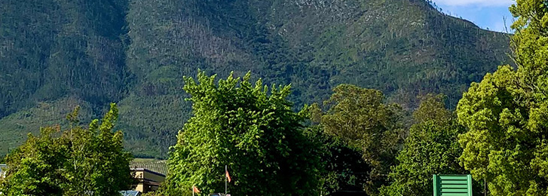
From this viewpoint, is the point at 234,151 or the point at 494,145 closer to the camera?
the point at 494,145

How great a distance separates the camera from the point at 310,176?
202 feet

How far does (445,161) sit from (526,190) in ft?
99.9

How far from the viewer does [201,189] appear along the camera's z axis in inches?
2180

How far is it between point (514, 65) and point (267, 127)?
2002 cm

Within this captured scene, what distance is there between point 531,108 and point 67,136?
3232 centimetres

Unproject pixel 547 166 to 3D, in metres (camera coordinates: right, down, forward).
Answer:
(10.35, 2.62, 32.85)

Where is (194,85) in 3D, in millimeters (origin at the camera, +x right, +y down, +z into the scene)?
(-5593, -866, 59109)

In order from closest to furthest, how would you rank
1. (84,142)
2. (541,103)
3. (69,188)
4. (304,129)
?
(541,103) → (69,188) → (84,142) → (304,129)

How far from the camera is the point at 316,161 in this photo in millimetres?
61586

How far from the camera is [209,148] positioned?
56.0 metres

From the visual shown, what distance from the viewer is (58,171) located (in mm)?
30268

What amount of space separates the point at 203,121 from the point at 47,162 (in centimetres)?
2764

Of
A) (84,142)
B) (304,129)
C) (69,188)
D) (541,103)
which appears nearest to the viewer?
(541,103)

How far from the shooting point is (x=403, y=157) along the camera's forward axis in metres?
73.4

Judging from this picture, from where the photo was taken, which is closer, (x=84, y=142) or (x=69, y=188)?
(x=69, y=188)

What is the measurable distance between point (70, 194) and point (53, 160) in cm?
898

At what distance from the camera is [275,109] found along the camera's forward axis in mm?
59279

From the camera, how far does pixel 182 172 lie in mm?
58484

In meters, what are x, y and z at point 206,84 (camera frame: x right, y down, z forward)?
(-4.63, -0.96, 58.32)

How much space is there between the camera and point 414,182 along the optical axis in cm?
6979

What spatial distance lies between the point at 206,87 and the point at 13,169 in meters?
20.1

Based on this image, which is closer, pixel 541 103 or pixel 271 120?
pixel 541 103
